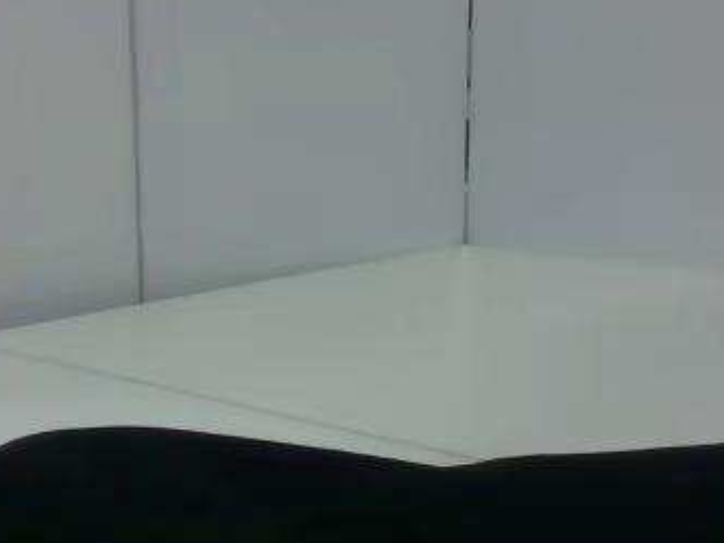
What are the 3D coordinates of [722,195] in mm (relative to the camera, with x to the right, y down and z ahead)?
(312, -66, 1181)

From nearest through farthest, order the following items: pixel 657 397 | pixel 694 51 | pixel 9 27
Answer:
1. pixel 657 397
2. pixel 9 27
3. pixel 694 51

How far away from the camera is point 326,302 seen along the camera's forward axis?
1071 mm

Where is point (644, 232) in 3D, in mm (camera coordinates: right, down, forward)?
(257, -36, 1237)

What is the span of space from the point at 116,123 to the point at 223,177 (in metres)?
0.120

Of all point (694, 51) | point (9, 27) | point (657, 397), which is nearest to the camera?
point (657, 397)

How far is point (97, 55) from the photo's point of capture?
103.7 centimetres

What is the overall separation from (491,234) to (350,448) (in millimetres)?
727

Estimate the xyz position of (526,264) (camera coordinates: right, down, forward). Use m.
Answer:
(0.154, -0.006, 1.256)

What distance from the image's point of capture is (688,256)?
1213mm

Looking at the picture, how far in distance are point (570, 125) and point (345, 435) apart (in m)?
0.671

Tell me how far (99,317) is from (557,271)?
0.429 metres

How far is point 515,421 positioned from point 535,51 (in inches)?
25.94

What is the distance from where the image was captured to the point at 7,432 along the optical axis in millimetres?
673

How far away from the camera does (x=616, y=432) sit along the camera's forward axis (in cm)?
68.1

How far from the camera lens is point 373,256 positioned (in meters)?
1.286

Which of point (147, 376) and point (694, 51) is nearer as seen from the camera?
point (147, 376)

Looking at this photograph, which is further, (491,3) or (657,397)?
(491,3)

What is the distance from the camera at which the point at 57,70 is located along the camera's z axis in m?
1.015

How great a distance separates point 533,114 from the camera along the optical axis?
1.298 m

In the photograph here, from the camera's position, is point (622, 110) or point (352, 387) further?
point (622, 110)

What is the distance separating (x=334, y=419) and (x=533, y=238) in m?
0.651

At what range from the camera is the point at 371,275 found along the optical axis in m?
1.195
